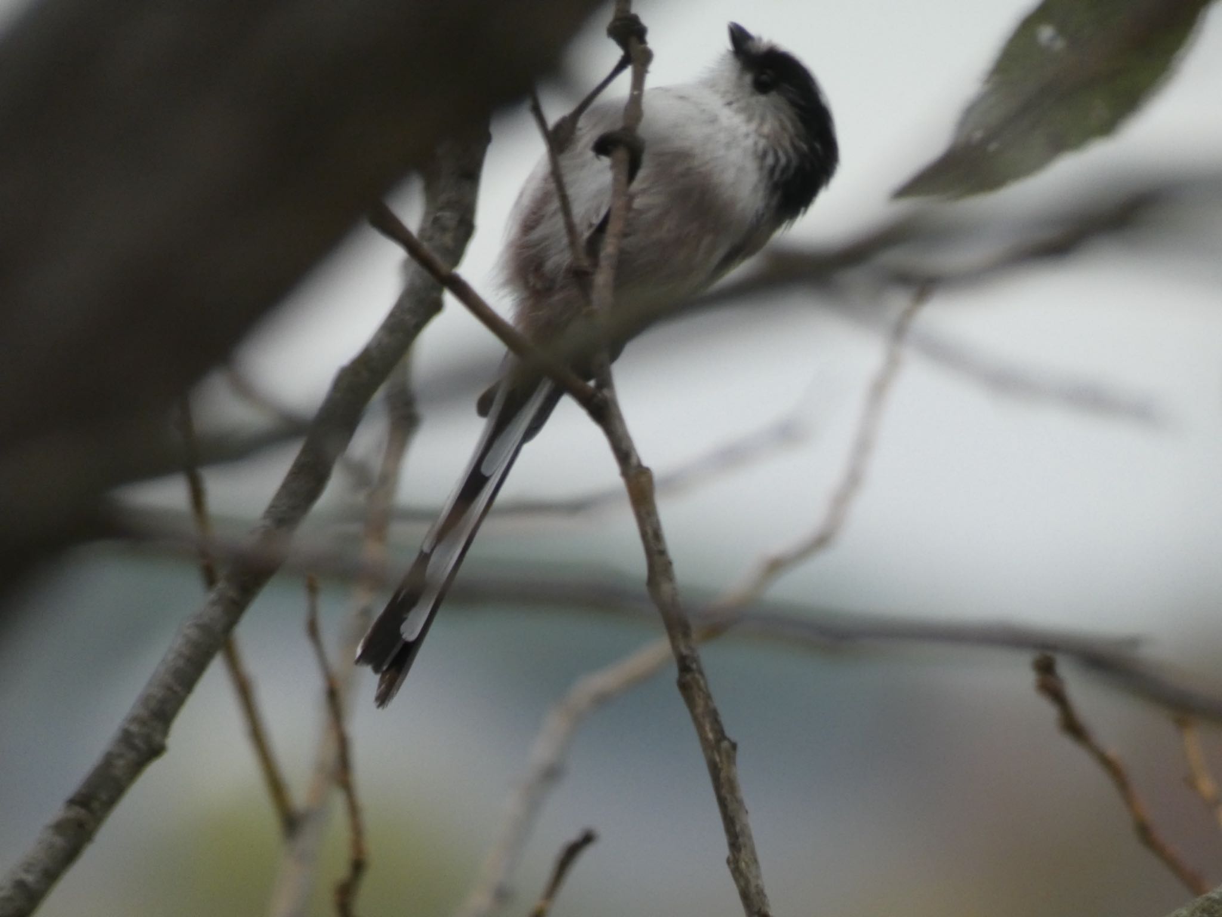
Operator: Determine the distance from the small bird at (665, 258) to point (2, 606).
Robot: I'd say 7.1 in.
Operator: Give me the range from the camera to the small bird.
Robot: About 12.7 in.
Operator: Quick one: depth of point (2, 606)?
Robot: Somewhere near 6.1 in.
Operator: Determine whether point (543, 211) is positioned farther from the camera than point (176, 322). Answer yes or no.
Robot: Yes.
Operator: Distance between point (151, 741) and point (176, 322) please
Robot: I'd say 3.0 in.
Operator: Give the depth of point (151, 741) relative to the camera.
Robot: Roughly 8.5 in.
